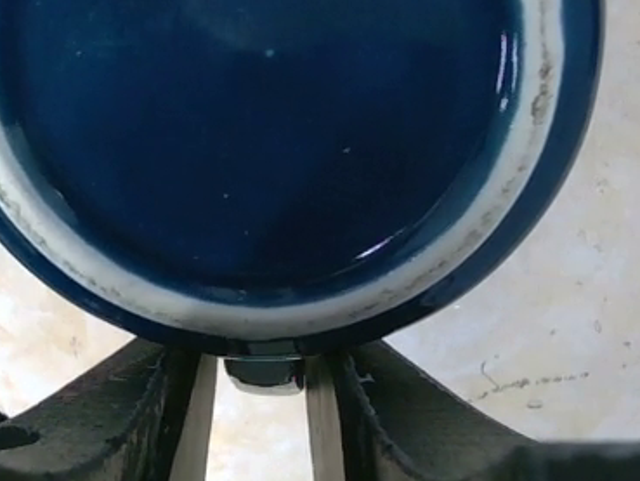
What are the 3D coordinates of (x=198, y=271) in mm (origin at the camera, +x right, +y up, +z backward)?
(-15, -4, -94)

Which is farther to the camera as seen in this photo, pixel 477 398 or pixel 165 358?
pixel 477 398

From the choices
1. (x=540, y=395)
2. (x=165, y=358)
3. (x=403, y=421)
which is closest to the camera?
(x=403, y=421)

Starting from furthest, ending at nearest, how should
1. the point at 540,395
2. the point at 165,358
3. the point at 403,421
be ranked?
the point at 540,395
the point at 165,358
the point at 403,421

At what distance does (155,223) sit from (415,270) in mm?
32

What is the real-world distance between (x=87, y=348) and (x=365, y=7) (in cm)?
14.1

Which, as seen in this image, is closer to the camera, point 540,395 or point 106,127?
point 106,127

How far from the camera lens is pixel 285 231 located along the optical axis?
92 mm

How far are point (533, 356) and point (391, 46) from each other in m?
0.132

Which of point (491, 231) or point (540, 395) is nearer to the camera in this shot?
point (491, 231)

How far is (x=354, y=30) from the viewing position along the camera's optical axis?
0.086 m

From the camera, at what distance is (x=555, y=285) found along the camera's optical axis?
0.190 metres

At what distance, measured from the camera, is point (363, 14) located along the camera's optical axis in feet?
0.280

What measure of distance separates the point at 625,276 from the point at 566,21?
0.393ft

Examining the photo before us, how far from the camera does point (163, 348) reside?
0.340 feet

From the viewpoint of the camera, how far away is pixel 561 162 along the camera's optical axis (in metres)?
0.091

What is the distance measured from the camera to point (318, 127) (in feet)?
0.292

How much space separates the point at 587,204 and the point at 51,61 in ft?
0.441

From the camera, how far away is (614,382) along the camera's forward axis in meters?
0.202

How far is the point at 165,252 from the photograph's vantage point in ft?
0.306

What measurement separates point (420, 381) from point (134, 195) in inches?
1.65

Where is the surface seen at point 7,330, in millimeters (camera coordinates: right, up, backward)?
(-82, -24, -195)

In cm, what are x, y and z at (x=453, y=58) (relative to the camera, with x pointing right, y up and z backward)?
(1.5, 2.1, -8.6)
